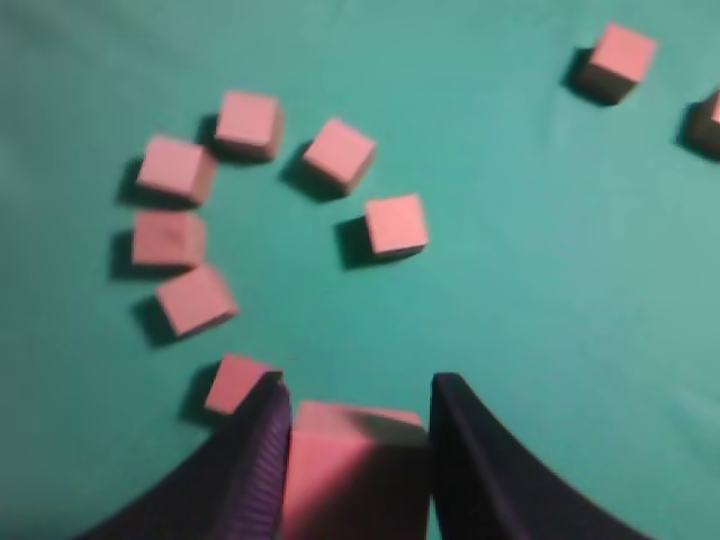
<question>i need the depth for the spot at x=524, y=188
I need it in millimeters. No need to be exact.</question>
<answer>Around 351 millimeters.</answer>
<question>Under 230 millimeters from the camera, the pink cube at x=357, y=468?</question>
<answer>Yes.</answer>
<question>Is the distance from the camera to the spot at x=300, y=50 smaller than the distance from the camera to the spot at x=569, y=520?</question>
<answer>No.</answer>
<question>How far does the camera sit from the spot at x=20, y=97 in millimeters? No need to be exact.</question>
<answer>Around 360 millimeters.</answer>
